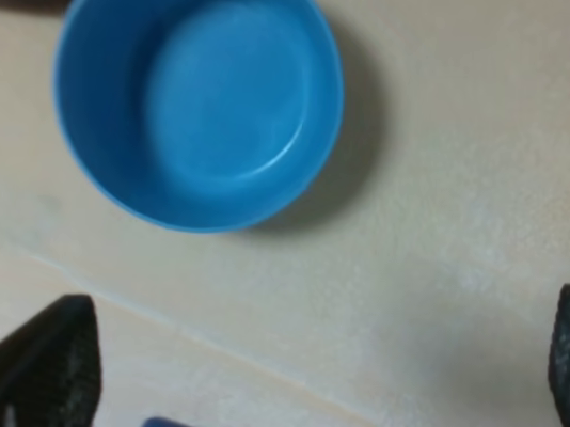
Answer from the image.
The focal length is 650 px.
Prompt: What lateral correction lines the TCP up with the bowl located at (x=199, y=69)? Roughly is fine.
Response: 45mm left

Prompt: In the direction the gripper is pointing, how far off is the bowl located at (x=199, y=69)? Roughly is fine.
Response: 199mm

